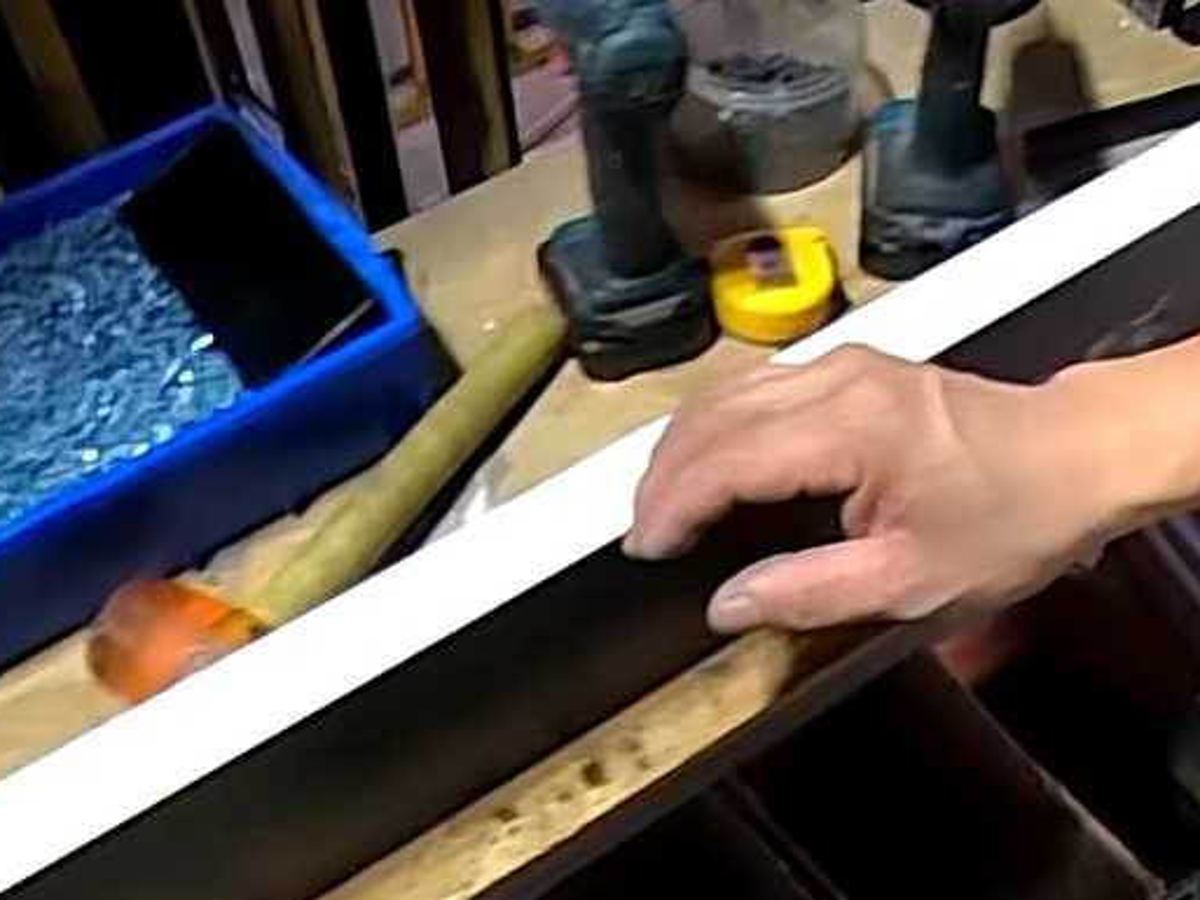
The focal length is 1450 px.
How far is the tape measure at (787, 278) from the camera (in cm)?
76.8
